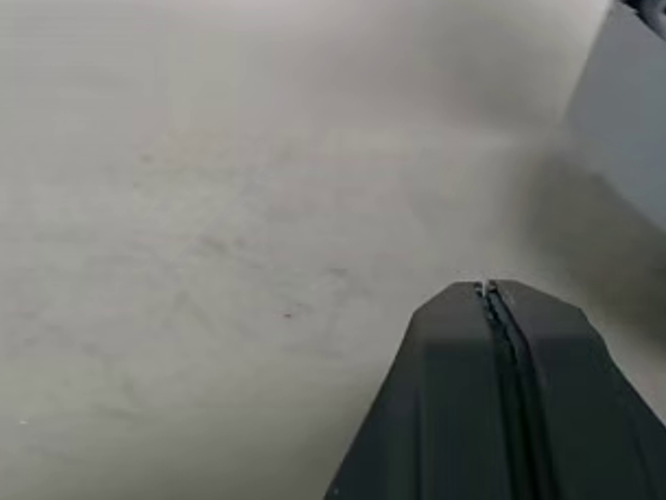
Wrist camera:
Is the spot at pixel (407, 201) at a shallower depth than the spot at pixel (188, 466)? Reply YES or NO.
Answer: NO
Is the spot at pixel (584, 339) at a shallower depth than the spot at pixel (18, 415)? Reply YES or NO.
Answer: YES
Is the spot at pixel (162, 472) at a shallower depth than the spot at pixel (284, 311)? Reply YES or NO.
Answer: YES
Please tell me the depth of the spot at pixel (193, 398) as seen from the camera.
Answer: Close to 13.6 cm.
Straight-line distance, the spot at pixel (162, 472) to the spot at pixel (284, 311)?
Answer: About 3.8 cm, straight-line.
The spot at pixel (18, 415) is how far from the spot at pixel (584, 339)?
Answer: They're about 9.0 cm apart.
